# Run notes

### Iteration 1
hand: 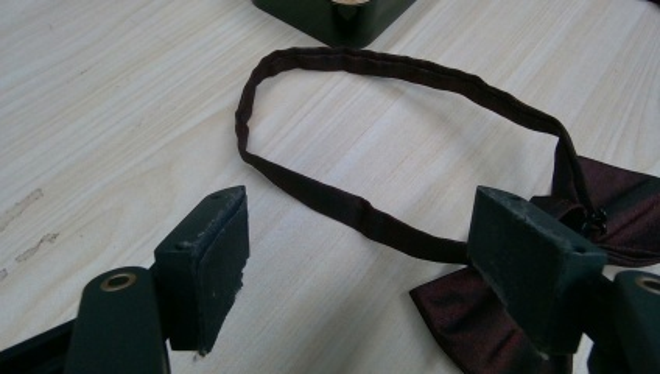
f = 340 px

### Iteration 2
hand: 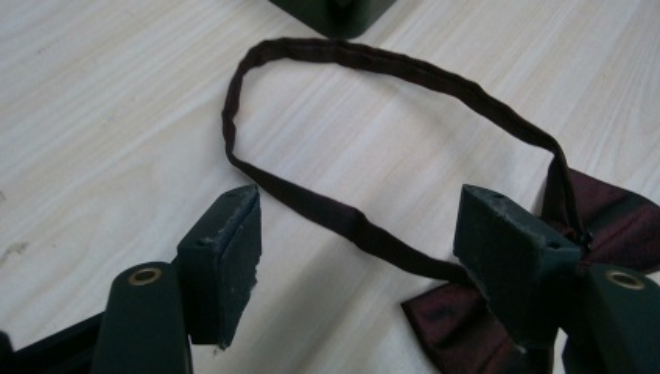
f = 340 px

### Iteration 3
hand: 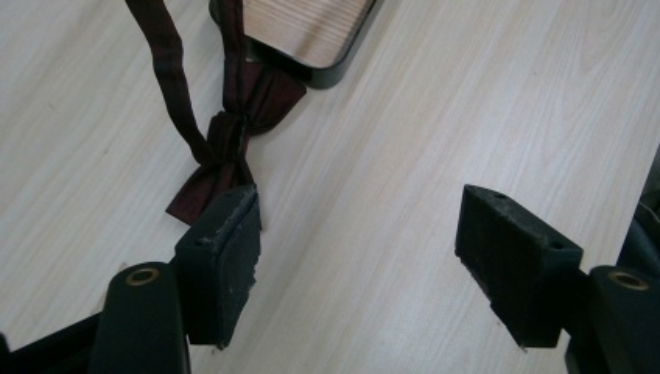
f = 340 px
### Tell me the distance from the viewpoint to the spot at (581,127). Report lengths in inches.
9.5 inches.

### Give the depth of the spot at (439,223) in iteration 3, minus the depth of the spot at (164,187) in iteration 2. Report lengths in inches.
3.0 inches.

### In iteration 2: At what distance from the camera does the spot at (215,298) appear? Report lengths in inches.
2.8 inches.

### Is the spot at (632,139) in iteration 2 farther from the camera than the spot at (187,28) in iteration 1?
No.

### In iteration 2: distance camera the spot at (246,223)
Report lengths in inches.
3.4 inches.

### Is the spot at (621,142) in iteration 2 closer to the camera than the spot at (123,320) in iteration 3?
No.

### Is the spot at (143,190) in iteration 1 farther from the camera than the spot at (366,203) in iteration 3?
No.

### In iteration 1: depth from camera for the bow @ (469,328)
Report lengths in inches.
5.0 inches.

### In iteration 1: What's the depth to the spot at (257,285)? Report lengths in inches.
5.5 inches.

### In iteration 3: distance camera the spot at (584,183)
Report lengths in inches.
9.2 inches.

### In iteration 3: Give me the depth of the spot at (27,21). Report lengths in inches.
9.7 inches.

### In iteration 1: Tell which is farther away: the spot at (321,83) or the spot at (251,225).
The spot at (321,83).

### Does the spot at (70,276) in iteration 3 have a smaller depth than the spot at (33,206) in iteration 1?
No.

